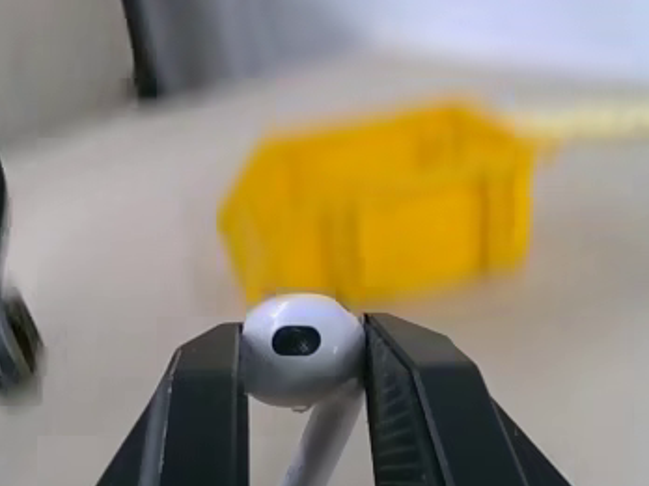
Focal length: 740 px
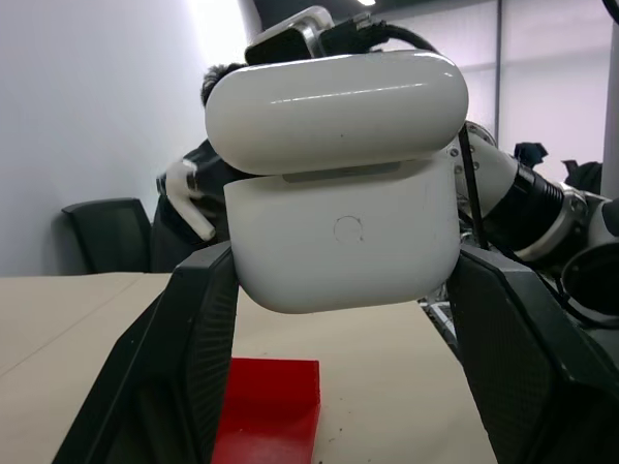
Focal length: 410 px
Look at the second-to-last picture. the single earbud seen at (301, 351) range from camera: 9.7 centimetres
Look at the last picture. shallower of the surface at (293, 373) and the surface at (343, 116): the surface at (343, 116)
